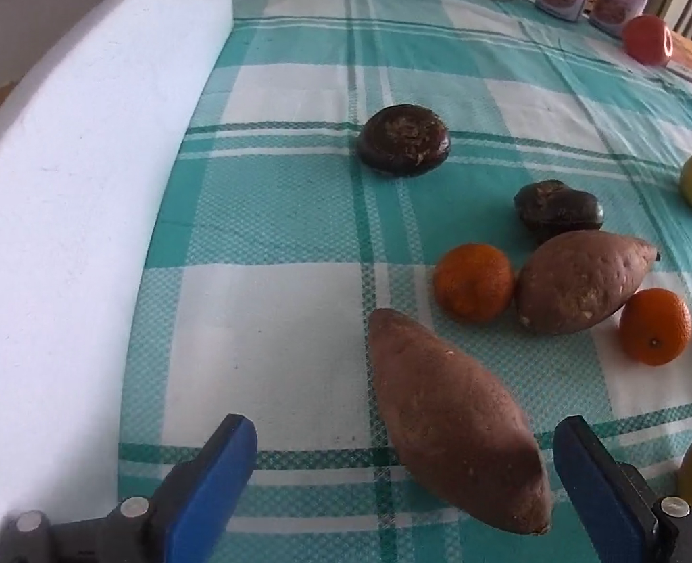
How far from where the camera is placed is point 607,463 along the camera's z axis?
75 millimetres

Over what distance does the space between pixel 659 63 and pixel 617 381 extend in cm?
44.5

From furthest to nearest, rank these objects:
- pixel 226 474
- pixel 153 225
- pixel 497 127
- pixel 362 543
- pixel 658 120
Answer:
pixel 658 120
pixel 497 127
pixel 153 225
pixel 362 543
pixel 226 474

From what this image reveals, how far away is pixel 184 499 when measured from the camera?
0.07 m

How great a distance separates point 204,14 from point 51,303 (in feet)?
0.71

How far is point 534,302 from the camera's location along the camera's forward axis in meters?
0.14

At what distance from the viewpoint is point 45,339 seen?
9.2cm

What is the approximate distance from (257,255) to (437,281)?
7.6 centimetres

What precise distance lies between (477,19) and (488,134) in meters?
0.21

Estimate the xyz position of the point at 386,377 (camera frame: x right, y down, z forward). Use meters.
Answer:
(0.012, 0.029, 0.124)

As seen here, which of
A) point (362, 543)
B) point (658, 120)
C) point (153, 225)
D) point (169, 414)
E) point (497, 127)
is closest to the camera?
point (362, 543)

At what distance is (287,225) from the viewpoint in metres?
0.19

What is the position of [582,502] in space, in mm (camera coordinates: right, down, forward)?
(57, 54, 80)

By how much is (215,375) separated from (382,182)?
0.12 metres

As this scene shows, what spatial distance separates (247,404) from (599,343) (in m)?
0.15

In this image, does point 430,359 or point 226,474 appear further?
point 430,359

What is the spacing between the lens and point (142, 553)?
0.06m

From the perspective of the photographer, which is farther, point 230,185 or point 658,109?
point 658,109

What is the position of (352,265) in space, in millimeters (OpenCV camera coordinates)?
(3, -7, 174)

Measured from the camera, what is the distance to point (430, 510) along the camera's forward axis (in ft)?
0.40

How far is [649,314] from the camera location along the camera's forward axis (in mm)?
137

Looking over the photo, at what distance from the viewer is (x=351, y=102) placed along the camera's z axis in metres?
0.24

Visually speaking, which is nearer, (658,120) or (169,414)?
(169,414)
